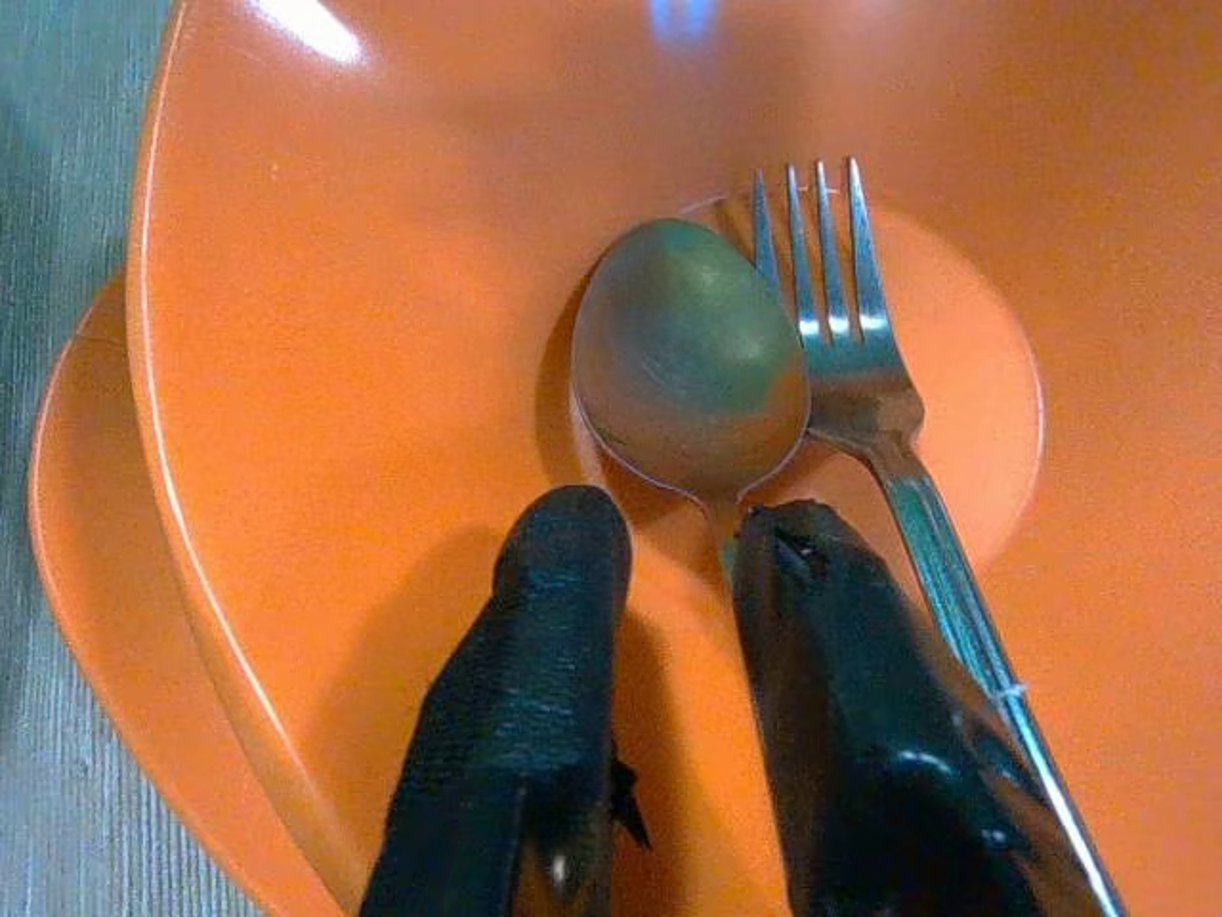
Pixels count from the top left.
Q1. how wide the metal spoon @ (x=688, y=363) is? Roughly is fine.
A1. 5 cm.

Q2. What's the depth of the fork @ (x=841, y=325) in this frame? Roughly is fine.
A2. 14 cm.

